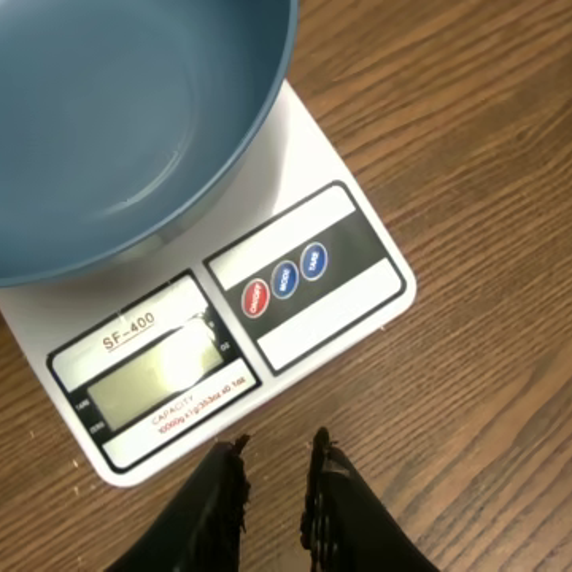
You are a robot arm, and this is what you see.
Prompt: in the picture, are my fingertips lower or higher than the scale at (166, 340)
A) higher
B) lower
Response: B)

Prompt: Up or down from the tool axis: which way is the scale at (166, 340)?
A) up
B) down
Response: B)

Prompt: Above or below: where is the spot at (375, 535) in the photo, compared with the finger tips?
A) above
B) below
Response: B)

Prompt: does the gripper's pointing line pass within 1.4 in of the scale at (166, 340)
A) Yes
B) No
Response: B)

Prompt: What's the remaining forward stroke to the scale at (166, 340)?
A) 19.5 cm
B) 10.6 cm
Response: B)

